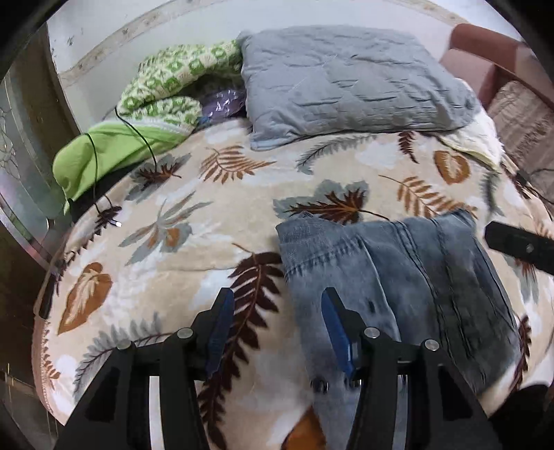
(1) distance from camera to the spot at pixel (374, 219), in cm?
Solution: Around 26.1 cm.
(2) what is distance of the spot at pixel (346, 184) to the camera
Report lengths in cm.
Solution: The depth is 31.3 cm.
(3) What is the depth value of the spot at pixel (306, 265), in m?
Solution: Around 0.181 m.
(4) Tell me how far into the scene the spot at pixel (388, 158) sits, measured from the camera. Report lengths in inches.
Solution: 13.8 in.
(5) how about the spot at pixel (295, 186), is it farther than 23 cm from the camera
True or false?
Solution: true
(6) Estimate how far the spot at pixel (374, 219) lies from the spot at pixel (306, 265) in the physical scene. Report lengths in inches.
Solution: Straight line: 5.5 in.
